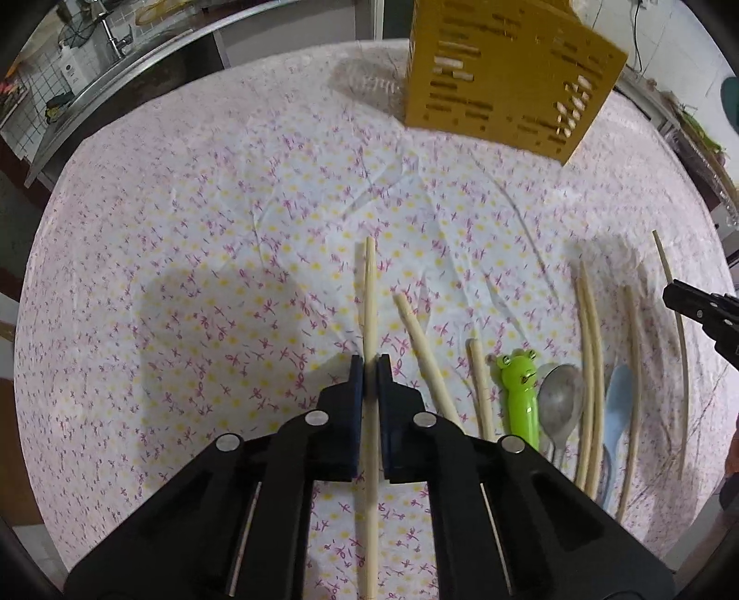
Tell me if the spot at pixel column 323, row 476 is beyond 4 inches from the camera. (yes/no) no
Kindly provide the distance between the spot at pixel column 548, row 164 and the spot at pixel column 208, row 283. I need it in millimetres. 267
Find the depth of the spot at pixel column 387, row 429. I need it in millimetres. 72
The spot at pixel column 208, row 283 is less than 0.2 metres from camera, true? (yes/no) yes
